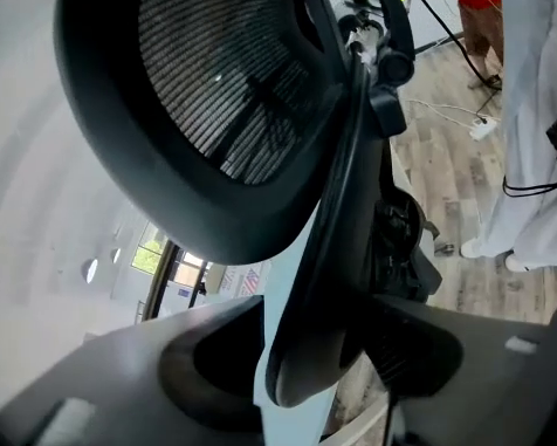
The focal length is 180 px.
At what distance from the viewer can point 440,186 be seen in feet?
2.63

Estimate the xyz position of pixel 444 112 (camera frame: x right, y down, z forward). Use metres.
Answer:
(1.299, -0.896, 0.871)

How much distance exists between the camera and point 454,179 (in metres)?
0.73

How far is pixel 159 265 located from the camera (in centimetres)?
94.8

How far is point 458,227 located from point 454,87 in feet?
4.57

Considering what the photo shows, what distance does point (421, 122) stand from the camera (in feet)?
3.39

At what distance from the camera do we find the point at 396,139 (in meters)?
1.20

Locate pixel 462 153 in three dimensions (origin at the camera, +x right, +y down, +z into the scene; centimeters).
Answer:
(117.9, -44.5, 70.9)

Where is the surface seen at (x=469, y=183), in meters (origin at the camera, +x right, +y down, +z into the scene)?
(1.105, -0.220, 0.645)

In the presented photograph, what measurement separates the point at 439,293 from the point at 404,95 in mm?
1913

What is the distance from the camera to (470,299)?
1.643 feet

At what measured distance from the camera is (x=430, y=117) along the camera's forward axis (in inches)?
38.44

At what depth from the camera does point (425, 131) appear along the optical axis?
0.99 metres

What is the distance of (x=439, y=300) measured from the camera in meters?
0.63

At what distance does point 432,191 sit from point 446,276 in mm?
549

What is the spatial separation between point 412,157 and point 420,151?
0.260 ft

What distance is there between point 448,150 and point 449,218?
53.0 cm

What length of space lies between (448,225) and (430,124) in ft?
2.97
